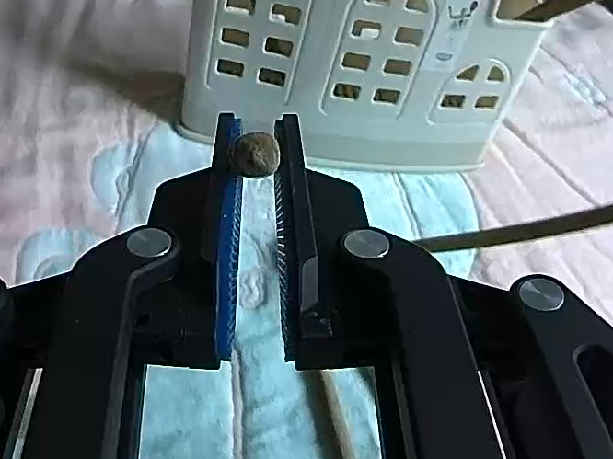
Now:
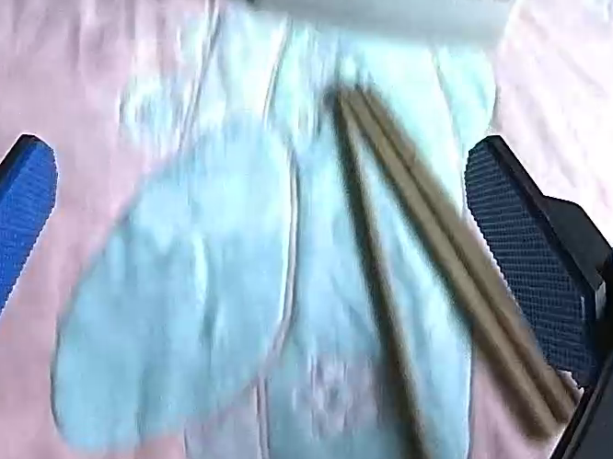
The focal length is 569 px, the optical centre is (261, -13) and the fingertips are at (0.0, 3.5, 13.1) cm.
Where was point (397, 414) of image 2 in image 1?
out of view
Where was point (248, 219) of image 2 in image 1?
[181, 418]
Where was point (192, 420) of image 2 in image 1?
out of view
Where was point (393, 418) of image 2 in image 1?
out of view
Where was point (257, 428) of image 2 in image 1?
out of view
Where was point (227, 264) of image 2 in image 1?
out of view
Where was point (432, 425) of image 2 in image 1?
out of view
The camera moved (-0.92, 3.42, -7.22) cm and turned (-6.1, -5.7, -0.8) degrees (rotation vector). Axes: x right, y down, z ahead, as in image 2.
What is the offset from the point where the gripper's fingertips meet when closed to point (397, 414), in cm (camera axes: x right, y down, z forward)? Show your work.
Match in image 1: out of view, so can't triangulate
Depth by eye ≈ 18.4 cm
Right of the camera ≈ 5.7 cm
Down from the camera ≈ 18.0 cm
Offset = (right, down, depth) - fingertips = (5.7, 18.0, 18.4) - (0.0, 3.5, 13.1) = (5.7, 14.5, 5.3) cm
Between the fingers? no
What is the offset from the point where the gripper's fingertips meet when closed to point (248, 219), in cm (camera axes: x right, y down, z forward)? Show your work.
Match in image 1: (181, 418)
Lens distortion: too large to triangulate
Depth by eye ≈ 25.9 cm
Right of the camera ≈ -0.7 cm
Down from the camera ≈ 11.2 cm
Offset = (right, down, depth) - fingertips = (-0.7, 11.2, 25.9) - (0.0, 3.5, 13.1) = (-0.7, 7.7, 12.8) cm
Between the fingers? no
